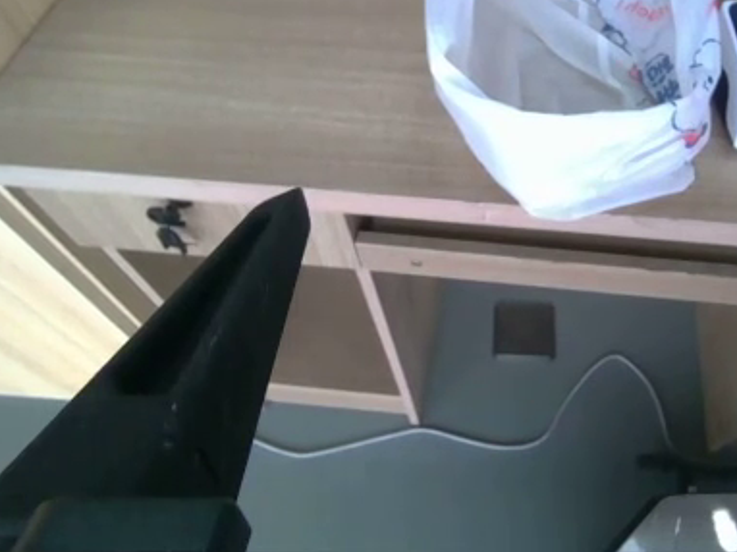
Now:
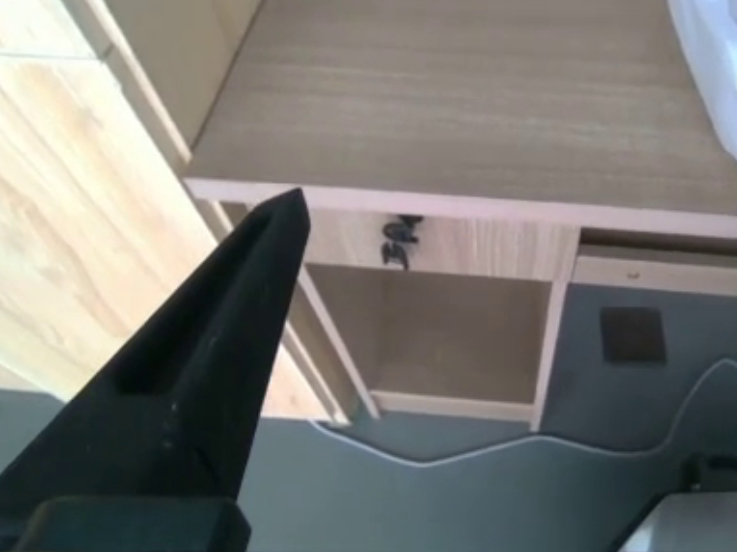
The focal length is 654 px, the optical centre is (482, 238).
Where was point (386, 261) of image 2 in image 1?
[166, 246]
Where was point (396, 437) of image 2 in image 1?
[270, 426]
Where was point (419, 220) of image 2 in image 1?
[188, 205]
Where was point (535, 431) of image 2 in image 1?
[415, 423]
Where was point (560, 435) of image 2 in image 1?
[442, 428]
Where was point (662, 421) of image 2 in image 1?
[544, 415]
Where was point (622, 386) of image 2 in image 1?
[507, 380]
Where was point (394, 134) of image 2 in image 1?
[157, 120]
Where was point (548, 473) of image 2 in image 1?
[426, 465]
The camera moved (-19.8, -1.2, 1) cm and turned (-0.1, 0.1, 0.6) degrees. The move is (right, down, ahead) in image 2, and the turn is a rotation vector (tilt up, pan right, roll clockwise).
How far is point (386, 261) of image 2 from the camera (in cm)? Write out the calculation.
In image 1: (166, 246)
Lens distortion: small
With the camera's turn undone = (166, 246) rotated by (0.1, -0.1, -0.6) degrees = (165, 248)
Disparity in x = 165 − 386 = -221 px
Pixels from centre = 165 − 482 = -317 px
Depth = (focal length × move right − pixels from centre × move ahead) ÷ disparity = (654 × (-19.8) − (-317) × 1) ÷ (-221) = (-12949.2 − (-317)) ÷ (-221) = -12632.2 ÷ (-221) = 57.2 cm
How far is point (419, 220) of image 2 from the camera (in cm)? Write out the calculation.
In image 1: (188, 205)
Lens distortion: small
With the camera's turn undone = (188, 205) rotated by (0.1, -0.1, -0.6) degrees = (186, 207)
Disparity in x = 186 − 419 = -233 px
Pixels from centre = 186 − 482 = -296 px
Depth = (focal length × move right − pixels from centre × move ahead) ÷ disparity = (654 × (-19.8) − (-296) × 1) ÷ (-233) = (-12949.2 − (-296)) ÷ (-233) = -12653.2 ÷ (-233) = 54.3 cm
